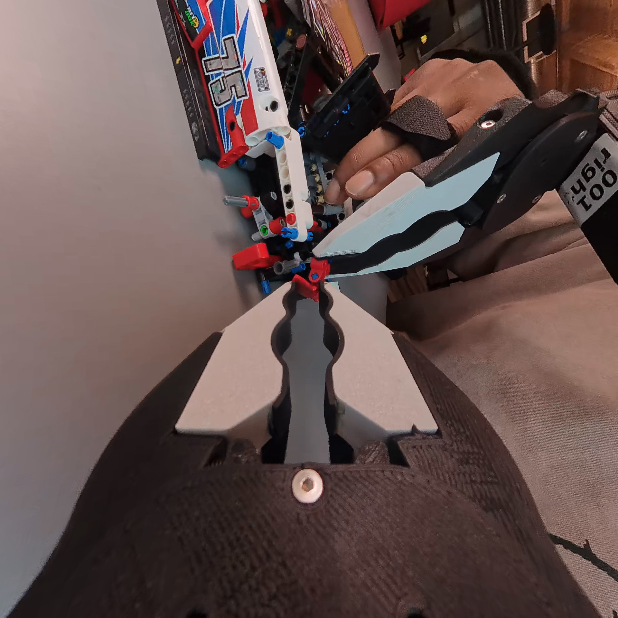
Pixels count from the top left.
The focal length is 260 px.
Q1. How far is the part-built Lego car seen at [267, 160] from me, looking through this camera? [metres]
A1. 0.162 metres

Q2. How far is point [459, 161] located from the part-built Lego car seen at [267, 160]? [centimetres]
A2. 10.8 centimetres

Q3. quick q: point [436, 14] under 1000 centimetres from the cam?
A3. Yes

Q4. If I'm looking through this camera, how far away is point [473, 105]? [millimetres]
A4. 141 millimetres

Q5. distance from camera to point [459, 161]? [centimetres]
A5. 11.9 centimetres

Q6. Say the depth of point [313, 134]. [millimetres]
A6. 150 millimetres

